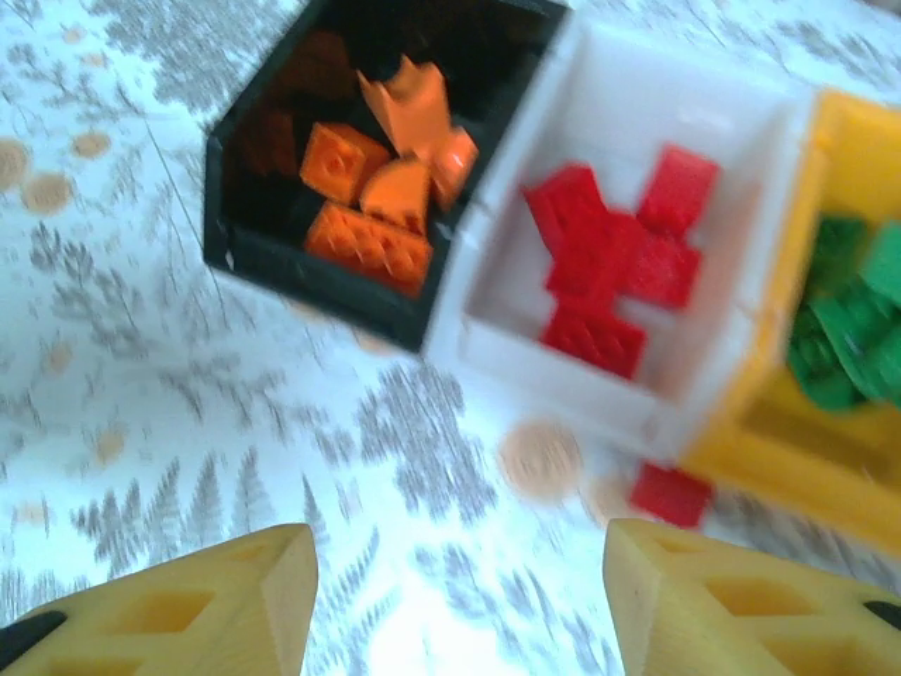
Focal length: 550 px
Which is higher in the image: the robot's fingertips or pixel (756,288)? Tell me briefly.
Pixel (756,288) is higher in the image.

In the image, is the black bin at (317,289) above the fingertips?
Yes.

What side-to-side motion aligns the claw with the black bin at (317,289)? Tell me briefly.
0.06 meters to the left, roughly.

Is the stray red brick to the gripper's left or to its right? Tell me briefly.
Confirmed: right.

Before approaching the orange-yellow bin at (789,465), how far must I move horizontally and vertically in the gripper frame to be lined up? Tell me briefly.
Move 0.14 meters to the right and 0.07 meters down.

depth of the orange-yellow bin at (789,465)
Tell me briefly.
Depth: 0.23 meters.

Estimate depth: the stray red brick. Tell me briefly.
0.25 meters, roughly.

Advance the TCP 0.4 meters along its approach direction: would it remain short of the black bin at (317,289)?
No.

